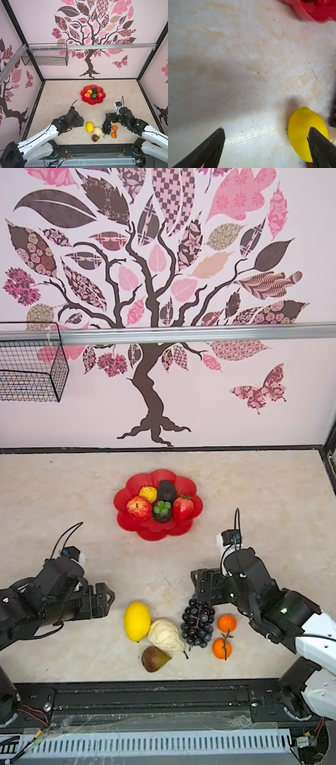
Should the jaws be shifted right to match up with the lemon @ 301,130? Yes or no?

yes

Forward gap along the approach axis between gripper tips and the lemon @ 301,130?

4.2 centimetres

